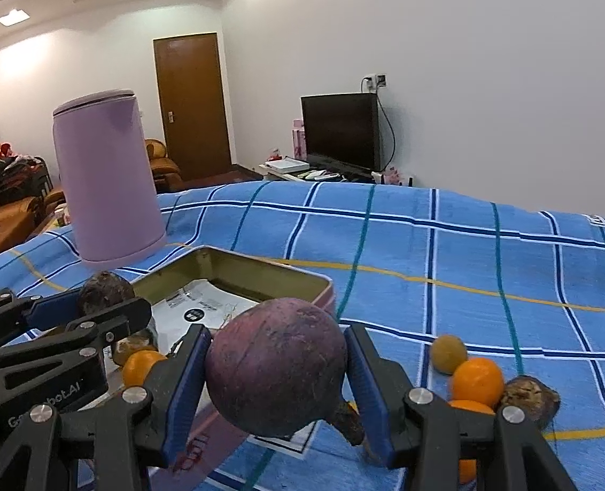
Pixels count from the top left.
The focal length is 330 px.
Query: Could you estimate how far the spot at pixel (x=25, y=362) is from the camera? [millimeters] Roughly is fine. Tell me briefly.
Result: Somewhere near 89 mm.
Query: Which is at less depth: the spot at pixel (x=66, y=75) or the spot at pixel (x=80, y=302)? Answer in a sentence.
Result: The spot at pixel (x=80, y=302) is nearer.
Query: farther from camera: the spot at pixel (x=425, y=345) or the spot at pixel (x=440, y=76)? Answer in a sentence.
Result: The spot at pixel (x=440, y=76), it's more distant.
Query: Is the spot at pixel (x=545, y=363) nearer the camera than the spot at pixel (x=515, y=320) is?
Result: Yes.
